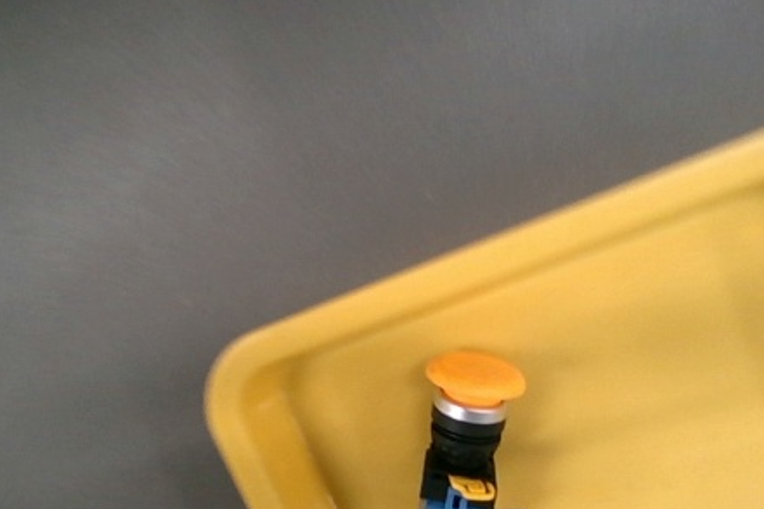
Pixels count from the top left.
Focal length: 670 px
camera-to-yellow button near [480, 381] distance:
254 mm.
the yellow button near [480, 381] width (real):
37 mm.
